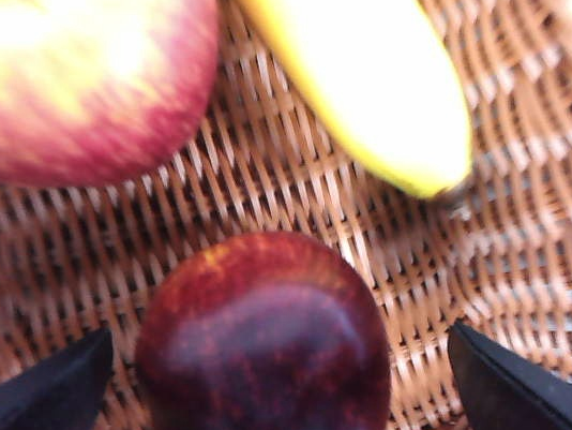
> how much further is the spot at (x=151, y=189) than the glossy dark maroon plum @ (x=265, y=355) from the cam
A) 5.7 cm
B) 10.9 cm
C) 21.0 cm
A)
> Camera-to-red-yellow apple @ (x=65, y=65) range?
A) 61.0 cm
B) 31.6 cm
C) 8.5 cm
D) 16.4 cm
C)
> Tell me the distance from the viewpoint to the spot at (x=53, y=242).
A) 7.9 cm
B) 14.5 cm
B)
> What's the range from the camera to the spot at (x=391, y=220)?
A) 16.1 cm
B) 27.2 cm
C) 45.9 cm
A)
> Compute the depth of the spot at (x=565, y=102) in camera coordinates.
A) 25.8 cm
B) 5.3 cm
C) 11.8 cm
D) 2.4 cm
C)
> Could you tell me how far apart the glossy dark maroon plum @ (x=265, y=355) and the red-yellow apple @ (x=65, y=65) really are?
A) 10.4 cm
B) 6.4 cm
B)
